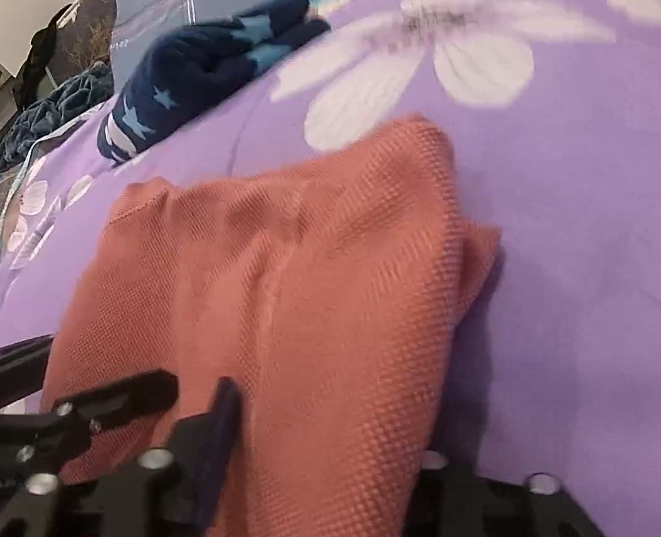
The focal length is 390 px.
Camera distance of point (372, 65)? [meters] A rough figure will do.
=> Roughly 0.21 m.
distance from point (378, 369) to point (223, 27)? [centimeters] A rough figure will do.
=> Roughly 35 cm.
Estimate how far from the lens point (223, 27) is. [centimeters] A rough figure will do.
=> Roughly 30 cm.
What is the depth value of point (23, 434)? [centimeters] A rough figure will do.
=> Roughly 10 cm.
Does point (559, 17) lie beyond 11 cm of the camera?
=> Yes.
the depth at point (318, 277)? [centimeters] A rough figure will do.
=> Roughly 12 cm.
